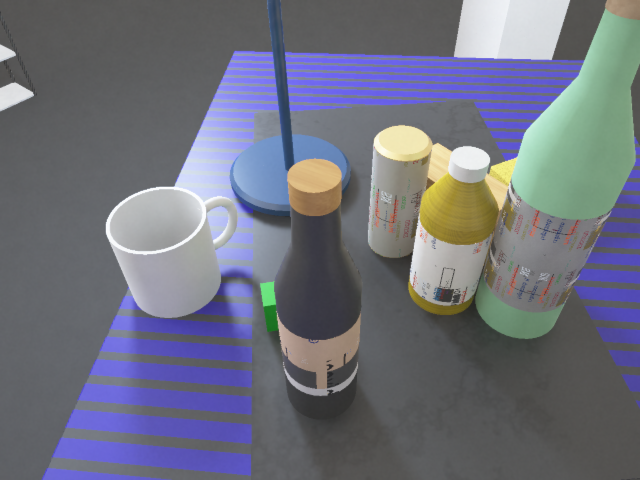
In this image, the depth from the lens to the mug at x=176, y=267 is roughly 469 mm.
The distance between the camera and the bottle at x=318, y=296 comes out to 332 mm.
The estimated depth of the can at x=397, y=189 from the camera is 491 mm.
